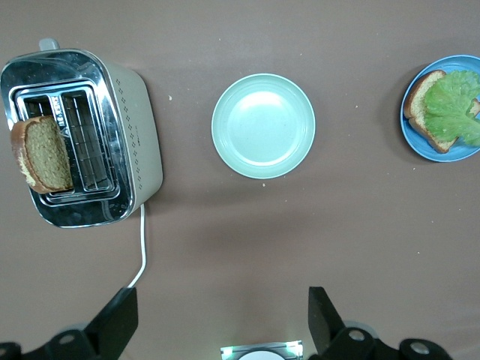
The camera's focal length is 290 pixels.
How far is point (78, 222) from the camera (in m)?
0.43
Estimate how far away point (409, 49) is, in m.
0.55
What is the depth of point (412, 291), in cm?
65.8
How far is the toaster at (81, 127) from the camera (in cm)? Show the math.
Physical span: about 24.5 cm
Edge pixels: (64, 49), (104, 223)
Span in the image = sqrt((104 - 64)^2 + (223 - 49)^2) = 179 px
Depth = focal length * physical span / span in the image = 290 * 24.5 / 179 = 39.7 cm
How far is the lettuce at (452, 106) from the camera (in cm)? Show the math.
Physical span: about 12.2 cm
Edge pixels: (452, 72), (452, 139)
Span in the image = 139 - 72 = 67 px
Depth = focal length * physical span / span in the image = 290 * 12.2 / 67 = 52.8 cm
